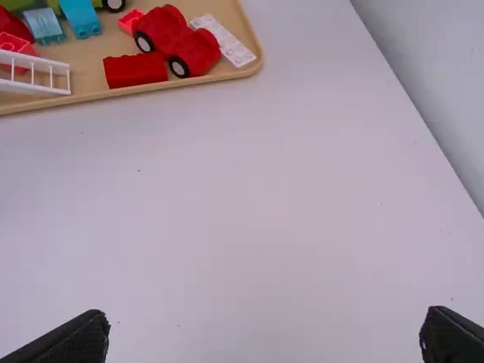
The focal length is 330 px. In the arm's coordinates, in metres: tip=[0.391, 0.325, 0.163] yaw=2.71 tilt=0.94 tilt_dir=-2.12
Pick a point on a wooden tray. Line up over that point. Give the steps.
Wooden tray: at (83, 54)
Where the gripper would land: (232, 360)
Offset right in the picture ~ -0.187 m
Offset up in the picture ~ 0.321 m
Picture right, in the arm's axes = (cos(yaw), sin(yaw)) = (cos(2.71), sin(2.71)) = (-0.908, 0.418)
Picture up, in the arm's axes = (-sin(yaw), cos(yaw)) = (-0.418, -0.908)
Move = offset right * picture right + offset up * picture up = -0.187 * (-0.908, 0.418) + 0.321 * (-0.418, -0.908) = (0.036, -0.370) m
Target = tip + move = (0.391, 0.325) + (0.036, -0.370) = (0.427, -0.045) m
Distance to move = sqrt(0.036**2 + (-0.370)**2) = 0.372 m
Lined up to begin with (within 0.02 m)? 0.372 >= 0.02, so no
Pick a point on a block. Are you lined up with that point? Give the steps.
Block: at (42, 20)
Where the gripper would land: (232, 360)
Offset right in the picture ~ -0.228 m
Offset up in the picture ~ 0.344 m
Picture right, in the arm's axes = (cos(yaw), sin(yaw)) = (cos(2.71), sin(2.71)) = (-0.908, 0.418)
Picture up, in the arm's axes = (-sin(yaw), cos(yaw)) = (-0.418, -0.908)
Move = offset right * picture right + offset up * picture up = -0.228 * (-0.908, 0.418) + 0.344 * (-0.418, -0.908) = (0.063, -0.408) m
Target = tip + move = (0.391, 0.325) + (0.063, -0.408) = (0.454, -0.083) m
Distance to move = sqrt(0.063**2 + (-0.408)**2) = 0.413 m
Lined up (within 0.02 m)? 0.413 >= 0.02, so no
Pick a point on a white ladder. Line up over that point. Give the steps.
White ladder: at (16, 59)
Where the gripper would land: (232, 360)
Offset right in the picture ~ -0.229 m
Offset up in the picture ~ 0.271 m
Picture right, in the arm's axes = (cos(yaw), sin(yaw)) = (cos(2.71), sin(2.71)) = (-0.908, 0.418)
Picture up, in the arm's axes = (-sin(yaw), cos(yaw)) = (-0.418, -0.908)
Move = offset right * picture right + offset up * picture up = -0.229 * (-0.908, 0.418) + 0.271 * (-0.418, -0.908) = (0.095, -0.342) m
Target = tip + move = (0.391, 0.325) + (0.095, -0.342) = (0.486, -0.017) m
Distance to move = sqrt(0.095**2 + (-0.342)**2) = 0.355 m
Lined up to begin with (within 0.02 m)? 0.355 >= 0.02, so no
